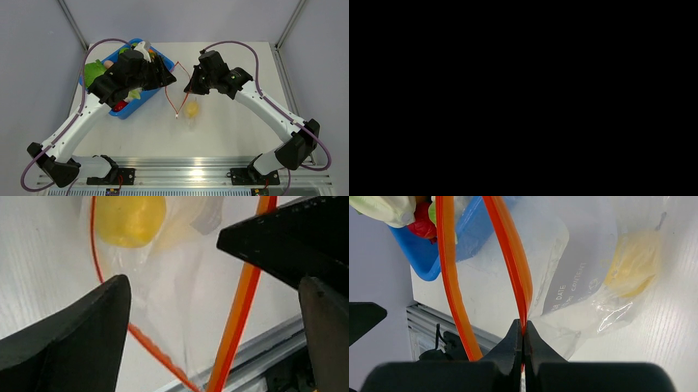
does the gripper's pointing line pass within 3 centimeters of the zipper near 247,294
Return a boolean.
false
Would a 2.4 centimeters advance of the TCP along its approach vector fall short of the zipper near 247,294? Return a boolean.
true
